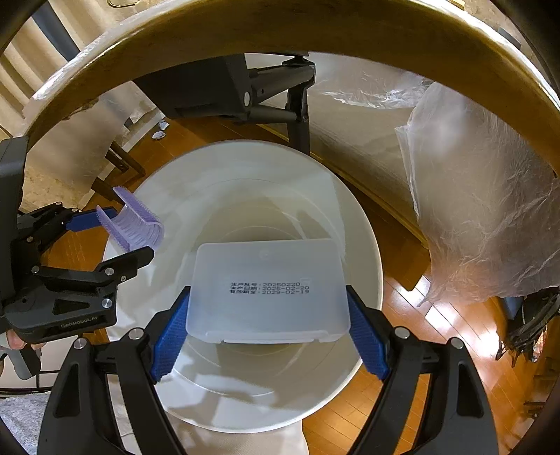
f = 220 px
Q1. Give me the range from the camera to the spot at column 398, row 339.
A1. 64 mm

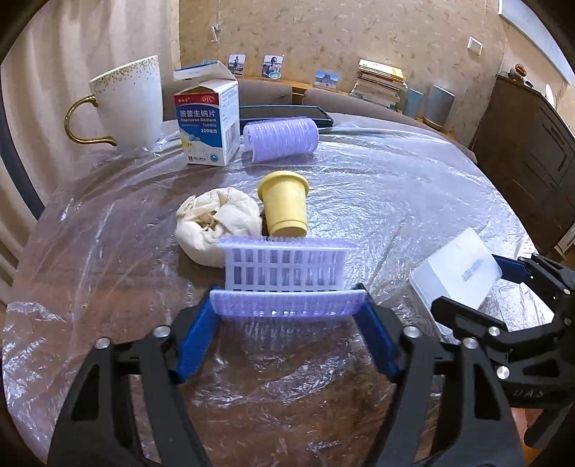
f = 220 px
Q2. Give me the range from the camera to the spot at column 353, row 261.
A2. 142 mm

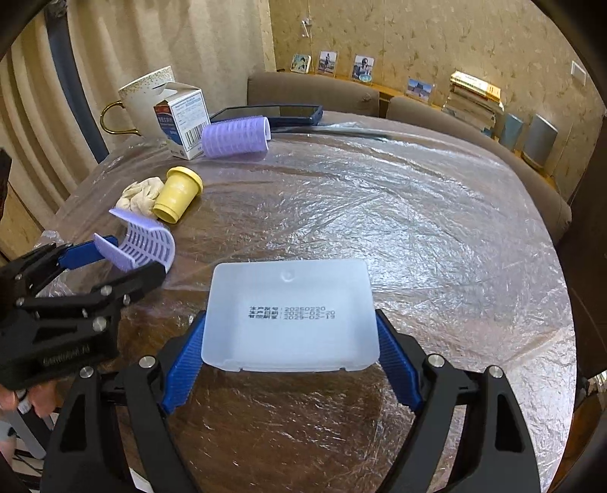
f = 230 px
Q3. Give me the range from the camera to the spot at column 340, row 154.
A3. 219 mm

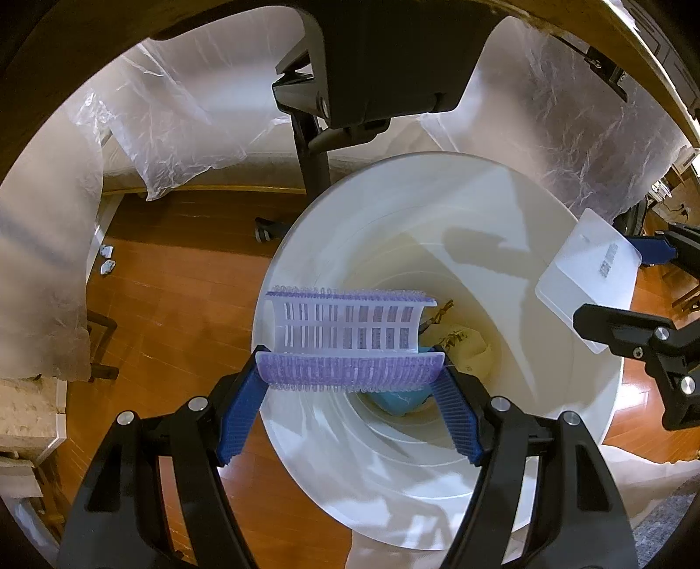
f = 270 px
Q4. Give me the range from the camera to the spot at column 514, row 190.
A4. 165 mm

